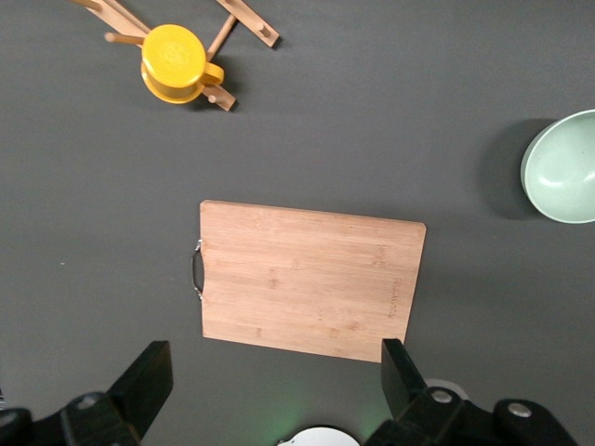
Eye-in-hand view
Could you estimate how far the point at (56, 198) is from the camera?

57.9 cm

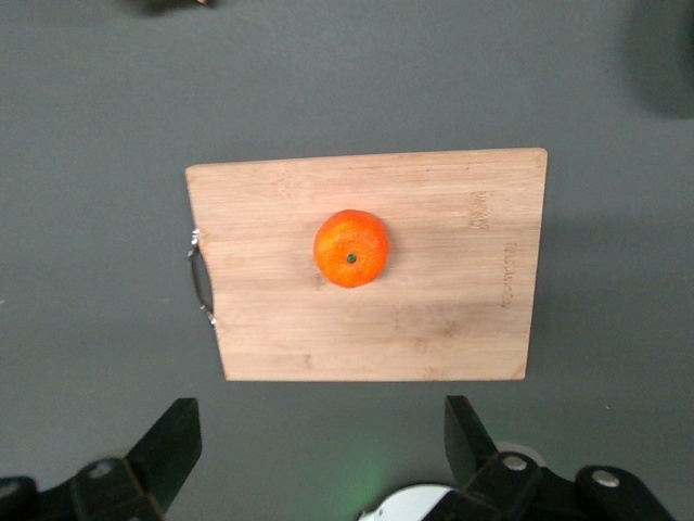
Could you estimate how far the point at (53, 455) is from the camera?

55.4 cm

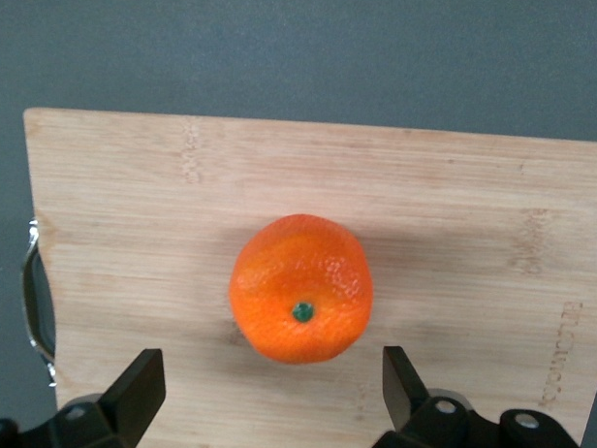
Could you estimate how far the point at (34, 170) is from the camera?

20.7 cm

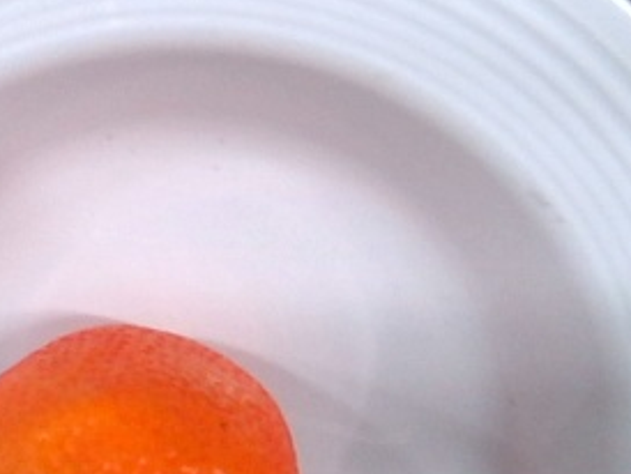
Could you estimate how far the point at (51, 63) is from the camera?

14.7 cm

